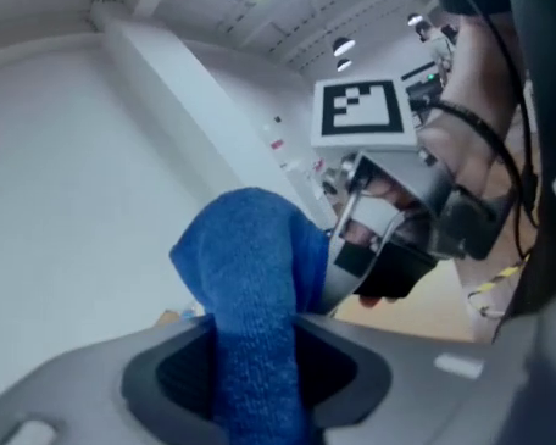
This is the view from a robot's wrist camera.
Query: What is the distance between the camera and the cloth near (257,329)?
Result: The cloth near (257,329) sits about 6.5 centimeters away.
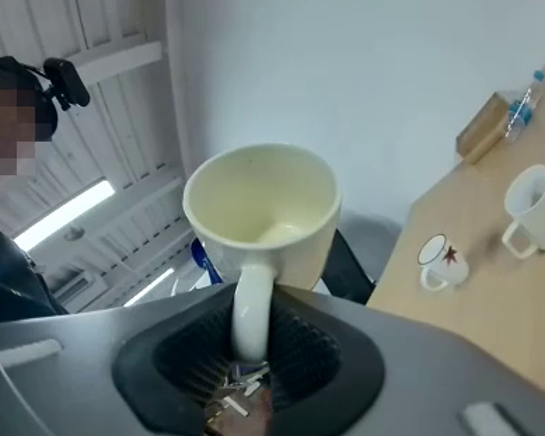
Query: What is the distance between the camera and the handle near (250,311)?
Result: The handle near (250,311) sits about 9.3 centimeters away.
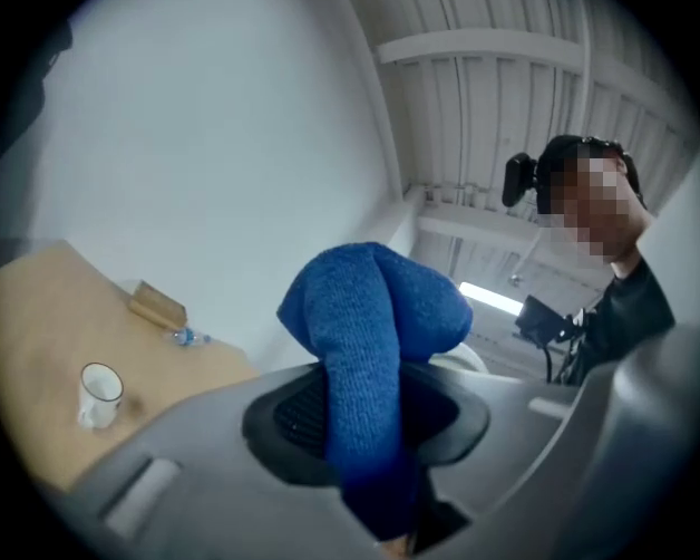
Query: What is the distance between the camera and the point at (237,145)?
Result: The point at (237,145) sits about 52.2 centimeters away.
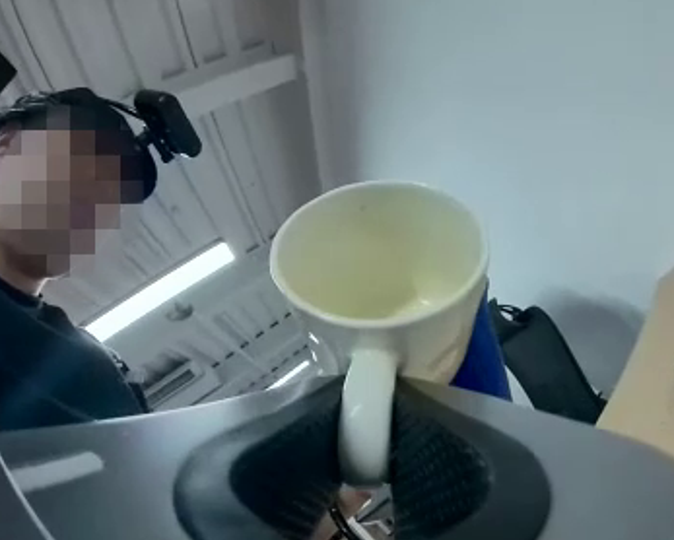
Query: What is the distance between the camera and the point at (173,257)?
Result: The point at (173,257) sits about 229.1 centimeters away.
